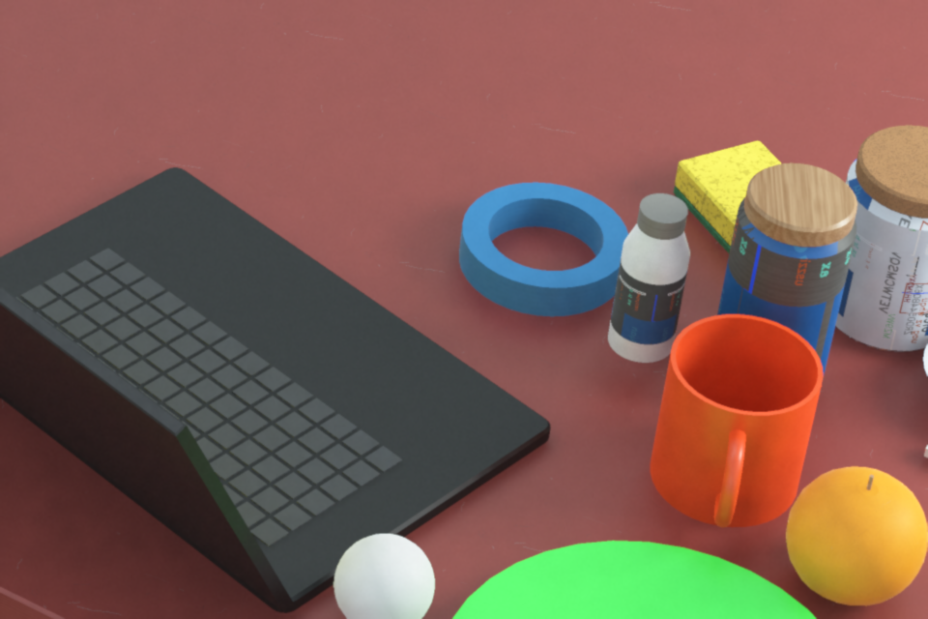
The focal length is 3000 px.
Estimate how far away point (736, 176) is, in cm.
202.1
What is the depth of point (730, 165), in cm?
203.0
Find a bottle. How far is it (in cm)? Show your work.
Pixel: (651, 280)
Edges: (619, 272), (685, 283)
Apparent span = √((685 − 619)² + (283 − 272)²) = 67 px
Actual span ≈ 4.2 cm
Distance from the camera = focal length × actual span / apparent span = 3000 × 4.2 / 67 = 188.1 cm
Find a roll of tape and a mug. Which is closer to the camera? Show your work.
Roll of tape: pixel (536, 283), depth ≈ 191.8 cm
Mug: pixel (730, 445), depth ≈ 173.7 cm
Compare the depths: 173.7 < 191.8
Answer: mug
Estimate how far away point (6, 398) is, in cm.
181.5
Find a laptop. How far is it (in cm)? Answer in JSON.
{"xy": [249, 383], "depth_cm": 183.5}
